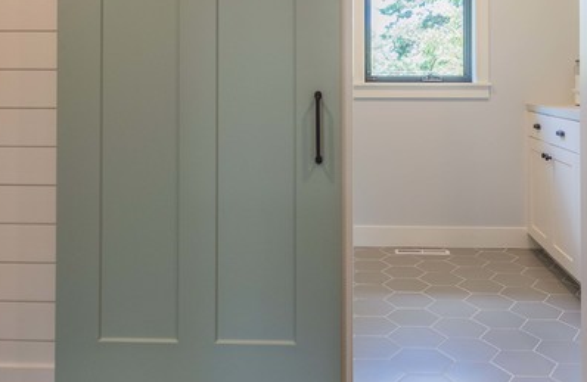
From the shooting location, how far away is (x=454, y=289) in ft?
11.6

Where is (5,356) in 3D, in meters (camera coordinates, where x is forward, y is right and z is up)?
(2.40, -0.95, -0.53)

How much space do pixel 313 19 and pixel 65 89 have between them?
2.77ft

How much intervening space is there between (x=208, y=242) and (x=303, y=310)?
374 millimetres

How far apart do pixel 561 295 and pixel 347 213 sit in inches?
68.2

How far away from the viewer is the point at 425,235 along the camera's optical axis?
433cm

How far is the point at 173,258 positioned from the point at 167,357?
0.32 m

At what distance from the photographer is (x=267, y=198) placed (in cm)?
221

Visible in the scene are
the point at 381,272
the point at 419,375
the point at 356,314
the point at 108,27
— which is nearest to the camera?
the point at 108,27

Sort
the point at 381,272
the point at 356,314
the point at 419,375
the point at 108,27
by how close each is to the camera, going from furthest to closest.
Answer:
the point at 381,272, the point at 356,314, the point at 419,375, the point at 108,27

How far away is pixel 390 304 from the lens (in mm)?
3340

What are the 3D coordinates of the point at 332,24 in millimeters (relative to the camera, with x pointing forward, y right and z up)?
(2088, 127, 538)

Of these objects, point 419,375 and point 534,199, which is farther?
point 534,199

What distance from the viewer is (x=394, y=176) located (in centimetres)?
431

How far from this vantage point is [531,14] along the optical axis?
4.05 metres

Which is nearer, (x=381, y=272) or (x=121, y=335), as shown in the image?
(x=121, y=335)

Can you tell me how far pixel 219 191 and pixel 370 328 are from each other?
1182mm

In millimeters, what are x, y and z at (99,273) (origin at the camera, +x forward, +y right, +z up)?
(2291, -627, -254)

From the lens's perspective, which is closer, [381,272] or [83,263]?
[83,263]

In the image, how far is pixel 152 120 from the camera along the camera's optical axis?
7.23ft

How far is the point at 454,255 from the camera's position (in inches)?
163

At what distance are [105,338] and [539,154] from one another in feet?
8.72

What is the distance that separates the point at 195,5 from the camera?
212cm
